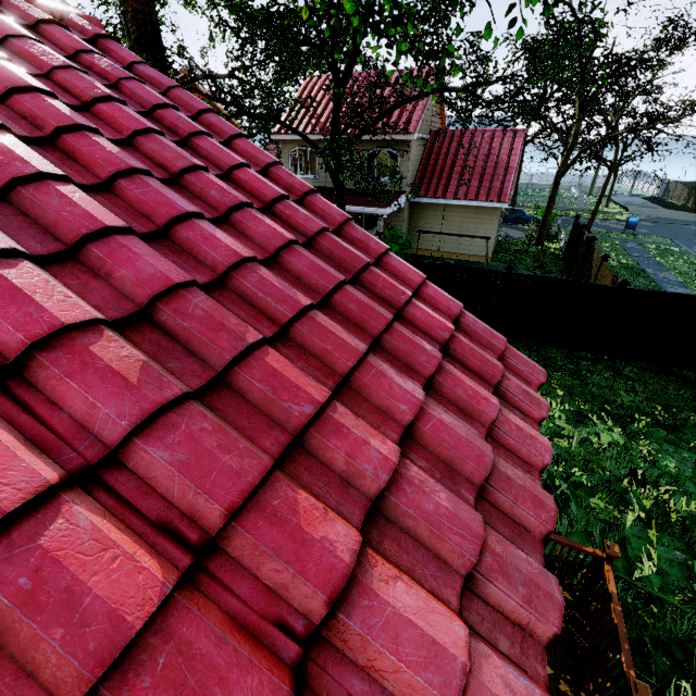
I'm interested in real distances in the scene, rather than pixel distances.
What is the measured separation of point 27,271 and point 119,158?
123 centimetres

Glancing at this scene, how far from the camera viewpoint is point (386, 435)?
2.00 metres

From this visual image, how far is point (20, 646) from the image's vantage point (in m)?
0.89

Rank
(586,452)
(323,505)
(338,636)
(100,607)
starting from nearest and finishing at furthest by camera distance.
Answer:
(100,607) < (338,636) < (323,505) < (586,452)

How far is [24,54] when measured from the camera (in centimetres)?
276

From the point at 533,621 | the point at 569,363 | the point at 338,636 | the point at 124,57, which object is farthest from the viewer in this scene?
the point at 569,363

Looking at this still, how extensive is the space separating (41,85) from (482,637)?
14.0ft

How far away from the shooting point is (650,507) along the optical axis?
6398 millimetres

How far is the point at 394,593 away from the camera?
4.50 feet

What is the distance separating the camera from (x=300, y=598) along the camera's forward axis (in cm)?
124

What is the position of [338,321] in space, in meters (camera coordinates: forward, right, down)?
(2.54, -0.07, -0.19)

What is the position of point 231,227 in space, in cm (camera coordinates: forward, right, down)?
(263, -88, -91)

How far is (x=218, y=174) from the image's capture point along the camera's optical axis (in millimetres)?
3041

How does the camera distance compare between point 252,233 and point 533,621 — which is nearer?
point 533,621

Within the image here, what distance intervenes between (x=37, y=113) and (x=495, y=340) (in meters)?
3.94

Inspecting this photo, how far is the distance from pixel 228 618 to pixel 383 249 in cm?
311

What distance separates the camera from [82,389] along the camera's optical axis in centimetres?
131

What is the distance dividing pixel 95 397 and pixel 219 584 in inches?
32.2

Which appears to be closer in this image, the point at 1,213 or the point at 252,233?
the point at 1,213

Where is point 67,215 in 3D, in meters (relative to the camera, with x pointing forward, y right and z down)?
(1.81, -1.45, -0.69)

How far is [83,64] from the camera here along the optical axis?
320cm

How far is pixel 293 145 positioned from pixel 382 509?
76.0 ft

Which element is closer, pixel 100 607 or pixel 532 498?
pixel 100 607
